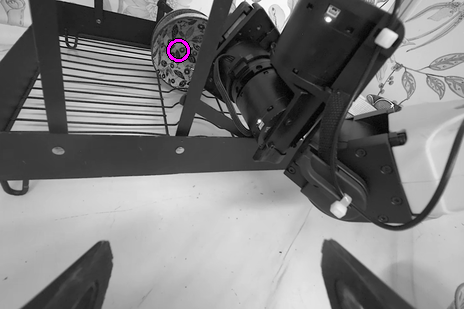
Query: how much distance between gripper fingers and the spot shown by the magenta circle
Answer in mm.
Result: Approximately 282 millimeters.
